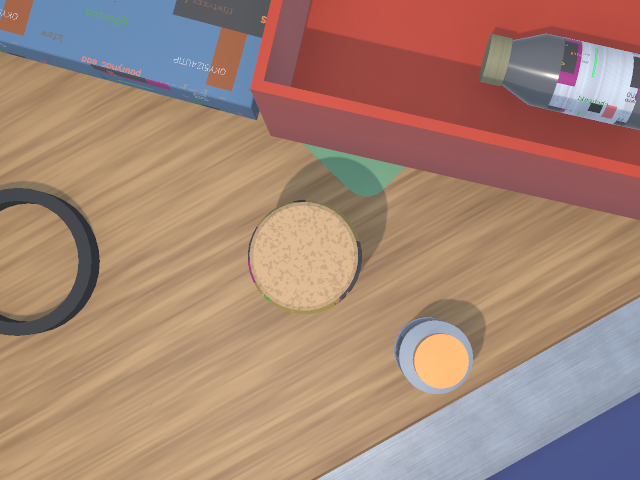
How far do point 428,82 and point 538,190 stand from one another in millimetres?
101

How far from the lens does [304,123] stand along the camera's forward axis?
60.8 centimetres

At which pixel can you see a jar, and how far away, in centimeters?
(304,257), 56.2 centimeters

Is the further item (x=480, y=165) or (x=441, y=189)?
(x=441, y=189)

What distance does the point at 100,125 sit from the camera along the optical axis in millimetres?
705

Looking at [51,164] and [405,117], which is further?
[51,164]

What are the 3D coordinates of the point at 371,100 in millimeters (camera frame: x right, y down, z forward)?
(33, -90, 699)

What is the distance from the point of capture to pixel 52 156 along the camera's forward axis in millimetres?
705

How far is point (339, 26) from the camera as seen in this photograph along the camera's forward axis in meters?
0.70

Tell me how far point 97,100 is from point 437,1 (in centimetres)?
22.9

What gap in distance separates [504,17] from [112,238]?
0.29 metres

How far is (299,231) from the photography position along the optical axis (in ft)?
1.85

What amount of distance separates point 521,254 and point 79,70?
30.5 cm

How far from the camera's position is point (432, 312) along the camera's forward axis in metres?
0.70

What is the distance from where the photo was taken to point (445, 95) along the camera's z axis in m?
0.70

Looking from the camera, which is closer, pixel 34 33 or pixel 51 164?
pixel 34 33

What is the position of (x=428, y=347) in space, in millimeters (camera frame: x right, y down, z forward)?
(60, 59, 601)

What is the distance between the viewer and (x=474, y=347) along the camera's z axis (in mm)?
696
